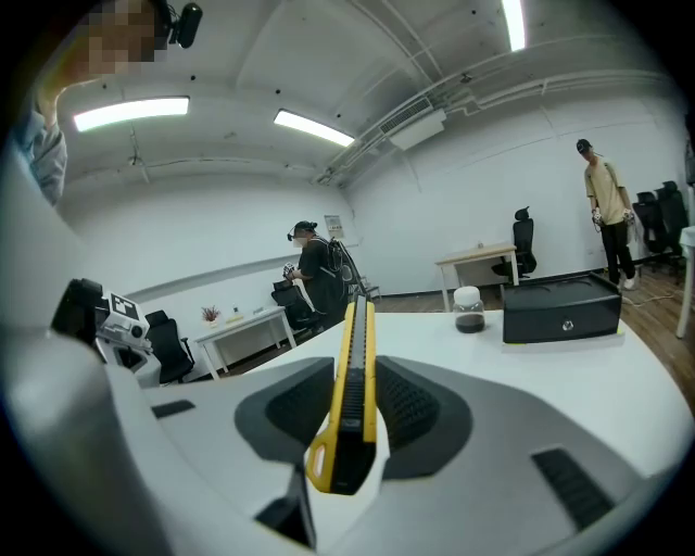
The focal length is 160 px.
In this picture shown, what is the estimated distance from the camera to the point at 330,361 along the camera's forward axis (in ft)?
0.315

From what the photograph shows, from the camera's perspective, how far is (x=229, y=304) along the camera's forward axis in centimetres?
208.5

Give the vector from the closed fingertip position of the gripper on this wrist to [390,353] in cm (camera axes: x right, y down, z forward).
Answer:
(10.4, 14.4, 28.1)

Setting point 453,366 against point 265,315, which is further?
point 265,315

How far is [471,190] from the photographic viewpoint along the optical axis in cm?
214.2

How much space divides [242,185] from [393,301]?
3622 mm

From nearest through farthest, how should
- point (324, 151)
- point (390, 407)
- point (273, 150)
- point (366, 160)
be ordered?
point (390, 407)
point (273, 150)
point (324, 151)
point (366, 160)

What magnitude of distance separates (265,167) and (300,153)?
687 millimetres

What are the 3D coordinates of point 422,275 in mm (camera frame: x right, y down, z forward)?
(1405, -18, 3095)

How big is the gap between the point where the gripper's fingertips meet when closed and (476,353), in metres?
0.325

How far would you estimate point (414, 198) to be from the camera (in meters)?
2.843

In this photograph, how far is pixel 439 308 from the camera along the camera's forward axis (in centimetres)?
229.2

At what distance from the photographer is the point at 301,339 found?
250.2cm

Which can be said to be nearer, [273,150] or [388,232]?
[273,150]

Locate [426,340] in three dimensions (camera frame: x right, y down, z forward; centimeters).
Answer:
(19.5, 16.9, 39.3)

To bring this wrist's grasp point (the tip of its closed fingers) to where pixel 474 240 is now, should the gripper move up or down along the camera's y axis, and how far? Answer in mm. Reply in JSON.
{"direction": "up", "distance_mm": 646}

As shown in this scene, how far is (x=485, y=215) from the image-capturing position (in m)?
2.095

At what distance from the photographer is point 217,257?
200.3cm

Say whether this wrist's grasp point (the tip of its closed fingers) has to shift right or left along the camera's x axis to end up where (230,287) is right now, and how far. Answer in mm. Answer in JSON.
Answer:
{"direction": "left", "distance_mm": 1811}

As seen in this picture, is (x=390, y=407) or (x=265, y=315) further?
(x=265, y=315)

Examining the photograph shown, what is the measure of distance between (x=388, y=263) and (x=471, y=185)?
222.0 centimetres

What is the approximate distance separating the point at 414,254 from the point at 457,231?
36.46 inches

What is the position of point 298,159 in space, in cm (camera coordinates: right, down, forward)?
(-99.5, -216.2, 256.1)

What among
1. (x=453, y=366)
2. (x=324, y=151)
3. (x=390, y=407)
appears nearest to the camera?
(x=390, y=407)

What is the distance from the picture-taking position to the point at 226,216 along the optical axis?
2111 millimetres

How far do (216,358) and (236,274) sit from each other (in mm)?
1289

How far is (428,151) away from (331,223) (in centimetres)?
241.4
